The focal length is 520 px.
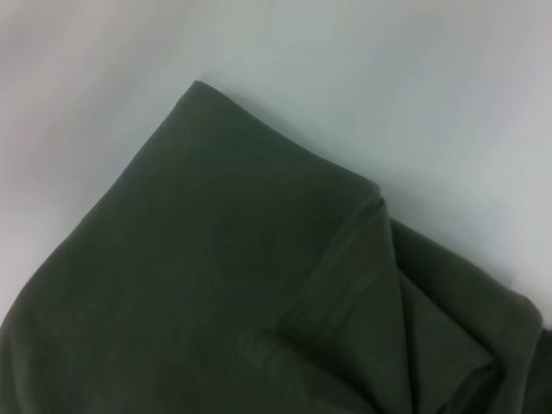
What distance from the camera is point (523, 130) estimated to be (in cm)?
27.7

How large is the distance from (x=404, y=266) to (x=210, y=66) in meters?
0.200

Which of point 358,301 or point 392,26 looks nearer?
point 358,301

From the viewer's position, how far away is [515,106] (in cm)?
28.2

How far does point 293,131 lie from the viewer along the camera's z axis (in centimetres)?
32.0

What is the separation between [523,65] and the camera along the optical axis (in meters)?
0.288

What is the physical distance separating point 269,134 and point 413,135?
8.1 cm

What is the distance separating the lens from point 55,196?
1.201ft

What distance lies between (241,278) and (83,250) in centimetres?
9.6

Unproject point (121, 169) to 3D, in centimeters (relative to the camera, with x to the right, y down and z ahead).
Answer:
(-10.8, -2.7, 35.5)

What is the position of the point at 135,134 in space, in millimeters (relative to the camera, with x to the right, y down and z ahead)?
(-100, -52, 361)

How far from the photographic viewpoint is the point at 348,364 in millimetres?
230

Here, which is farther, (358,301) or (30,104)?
(30,104)

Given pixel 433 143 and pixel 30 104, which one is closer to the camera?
pixel 433 143

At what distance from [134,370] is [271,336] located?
0.070 m

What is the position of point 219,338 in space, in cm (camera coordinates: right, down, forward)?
(-2.9, 6.1, 24.8)

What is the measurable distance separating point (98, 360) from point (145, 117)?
172 mm

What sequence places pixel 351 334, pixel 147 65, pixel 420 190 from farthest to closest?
pixel 147 65, pixel 420 190, pixel 351 334

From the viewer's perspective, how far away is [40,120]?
39.5 centimetres

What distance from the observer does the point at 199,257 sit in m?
0.267

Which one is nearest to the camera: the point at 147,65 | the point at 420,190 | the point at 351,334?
the point at 351,334

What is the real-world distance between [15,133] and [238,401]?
0.930 ft

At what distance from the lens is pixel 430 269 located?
0.776 ft
